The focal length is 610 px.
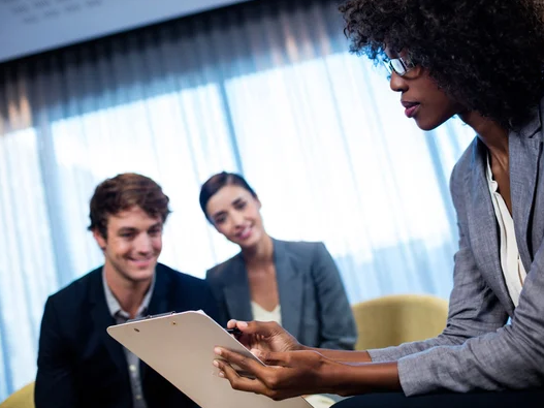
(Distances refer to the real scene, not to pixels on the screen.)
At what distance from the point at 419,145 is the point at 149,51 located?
6.55ft

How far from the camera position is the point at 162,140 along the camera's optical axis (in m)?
4.24

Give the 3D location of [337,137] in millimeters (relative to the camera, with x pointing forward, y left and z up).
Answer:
(4172, -446, 453)

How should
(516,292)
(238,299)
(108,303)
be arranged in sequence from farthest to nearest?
(238,299) > (108,303) > (516,292)

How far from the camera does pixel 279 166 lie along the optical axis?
4160mm

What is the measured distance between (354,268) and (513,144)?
2952mm

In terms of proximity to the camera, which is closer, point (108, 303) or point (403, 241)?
point (108, 303)

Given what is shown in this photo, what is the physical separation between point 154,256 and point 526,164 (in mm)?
1534

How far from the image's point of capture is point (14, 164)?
14.2 feet

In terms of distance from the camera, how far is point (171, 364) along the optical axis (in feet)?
4.14

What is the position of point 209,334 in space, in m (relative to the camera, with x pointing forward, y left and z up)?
(1.08, 0.11, -0.23)

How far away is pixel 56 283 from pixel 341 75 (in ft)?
7.97

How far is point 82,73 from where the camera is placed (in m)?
4.35

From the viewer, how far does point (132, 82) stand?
430 cm

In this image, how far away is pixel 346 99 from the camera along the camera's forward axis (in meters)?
4.22

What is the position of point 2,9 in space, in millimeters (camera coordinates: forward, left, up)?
(3581, 1580, 1138)

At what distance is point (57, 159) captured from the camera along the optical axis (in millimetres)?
4304

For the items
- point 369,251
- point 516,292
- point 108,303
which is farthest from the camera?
point 369,251

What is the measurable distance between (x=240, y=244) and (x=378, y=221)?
160 centimetres

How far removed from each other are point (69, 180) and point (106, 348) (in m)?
2.41

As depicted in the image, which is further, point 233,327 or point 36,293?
point 36,293

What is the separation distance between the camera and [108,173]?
13.9 ft

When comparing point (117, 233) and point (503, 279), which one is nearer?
point (503, 279)
